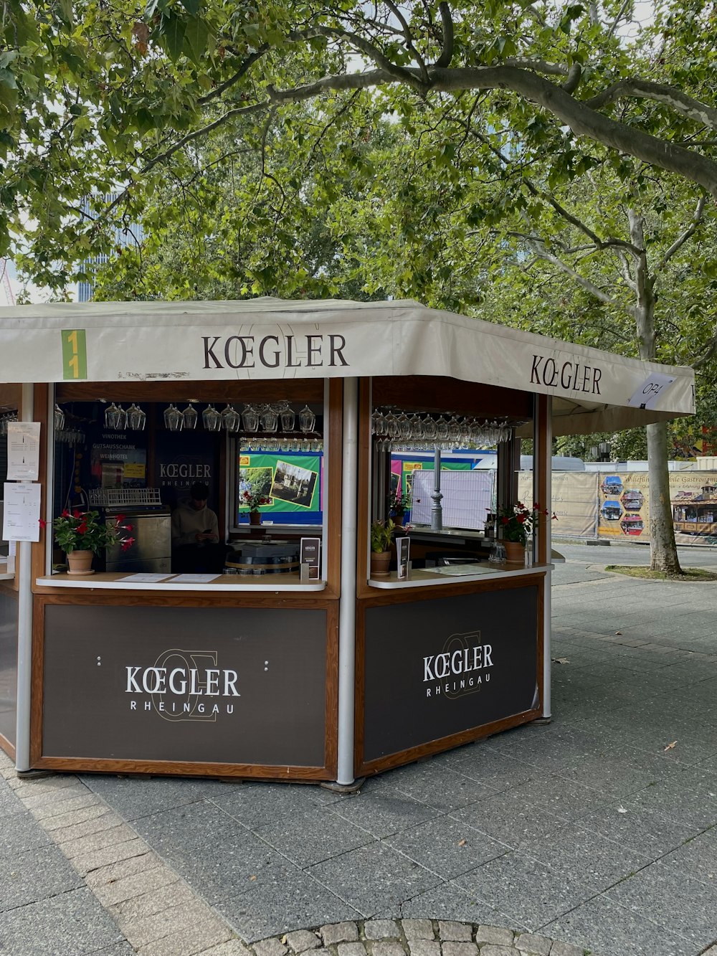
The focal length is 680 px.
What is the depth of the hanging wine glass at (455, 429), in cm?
575.0
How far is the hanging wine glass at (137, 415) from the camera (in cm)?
468.0
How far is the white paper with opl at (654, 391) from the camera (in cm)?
459.4
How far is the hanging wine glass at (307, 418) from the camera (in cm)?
451.6
